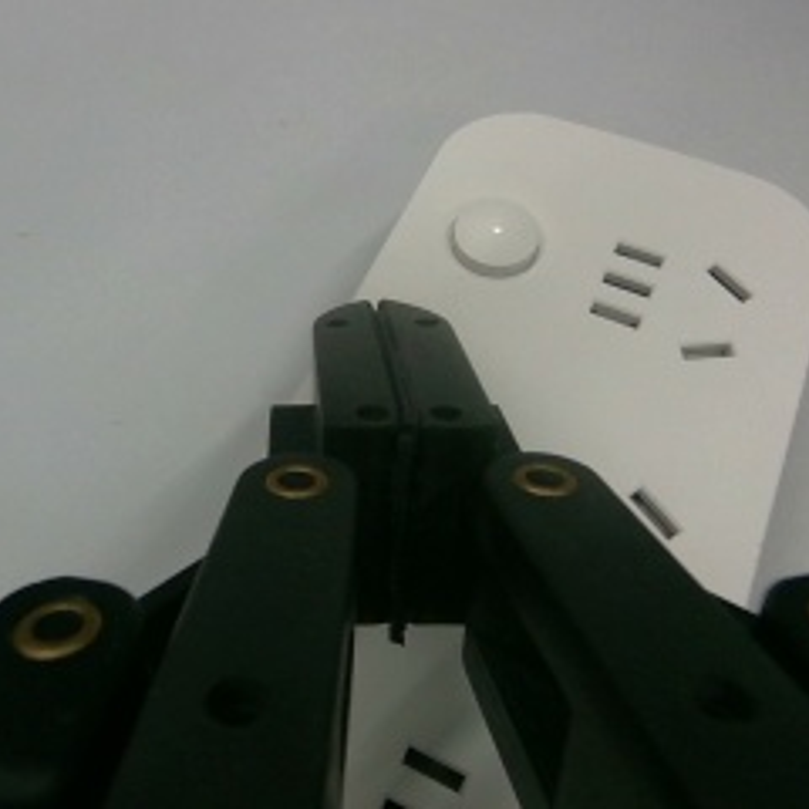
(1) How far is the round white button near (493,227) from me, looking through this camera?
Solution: 12.4 centimetres
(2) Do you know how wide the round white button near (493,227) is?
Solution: 1.5 centimetres
